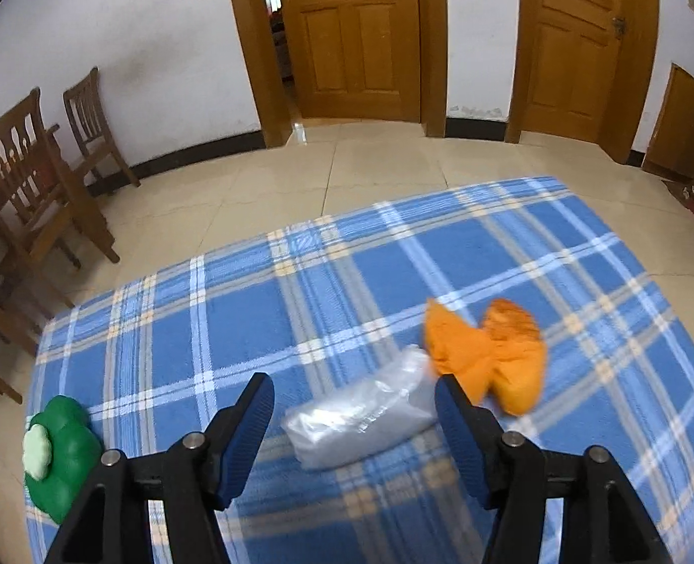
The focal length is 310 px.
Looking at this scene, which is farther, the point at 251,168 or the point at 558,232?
the point at 251,168

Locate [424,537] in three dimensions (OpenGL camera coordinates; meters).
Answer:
(0.033, -0.110, -0.098)

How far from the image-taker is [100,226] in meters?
1.113

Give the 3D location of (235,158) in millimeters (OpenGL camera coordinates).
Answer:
(-646, 719, -1617)

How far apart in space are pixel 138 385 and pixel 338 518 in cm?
14.8

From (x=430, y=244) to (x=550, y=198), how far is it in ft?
0.458

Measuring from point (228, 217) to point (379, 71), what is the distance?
3.825 ft

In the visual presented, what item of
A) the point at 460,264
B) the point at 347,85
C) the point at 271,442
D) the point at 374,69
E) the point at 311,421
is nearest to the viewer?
the point at 311,421

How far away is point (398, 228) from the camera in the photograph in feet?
0.725

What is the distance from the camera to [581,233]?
0.200m

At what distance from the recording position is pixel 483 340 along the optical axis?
12.9cm

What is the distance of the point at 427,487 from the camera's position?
0.371 feet

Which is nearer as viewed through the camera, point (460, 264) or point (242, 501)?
point (242, 501)

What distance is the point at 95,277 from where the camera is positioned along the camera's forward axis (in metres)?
1.148

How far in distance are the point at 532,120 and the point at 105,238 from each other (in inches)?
96.67

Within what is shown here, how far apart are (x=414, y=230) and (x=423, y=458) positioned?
0.152 metres

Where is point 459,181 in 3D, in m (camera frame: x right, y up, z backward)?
(0.476, 0.433, -1.212)

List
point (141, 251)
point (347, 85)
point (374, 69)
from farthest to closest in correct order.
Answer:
point (347, 85), point (374, 69), point (141, 251)

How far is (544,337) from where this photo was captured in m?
0.151

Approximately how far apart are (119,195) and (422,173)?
1.967 metres

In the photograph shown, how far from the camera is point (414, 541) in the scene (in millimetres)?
97

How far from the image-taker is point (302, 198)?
1.248 m

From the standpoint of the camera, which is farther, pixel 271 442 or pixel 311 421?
pixel 271 442
